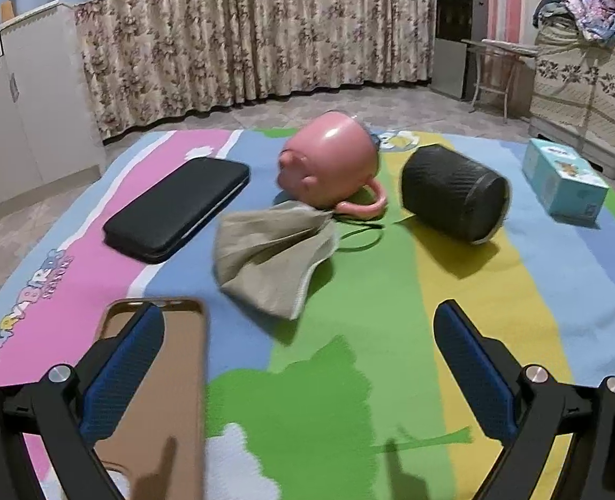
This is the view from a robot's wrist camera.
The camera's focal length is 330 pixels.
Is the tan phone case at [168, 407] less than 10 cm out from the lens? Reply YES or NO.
NO.
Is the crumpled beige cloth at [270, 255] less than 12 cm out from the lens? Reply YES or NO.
NO.
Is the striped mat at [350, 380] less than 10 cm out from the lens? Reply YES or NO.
NO.
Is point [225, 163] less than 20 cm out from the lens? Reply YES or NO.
NO.
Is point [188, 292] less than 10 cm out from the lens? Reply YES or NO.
NO.
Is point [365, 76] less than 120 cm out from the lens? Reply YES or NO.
NO.
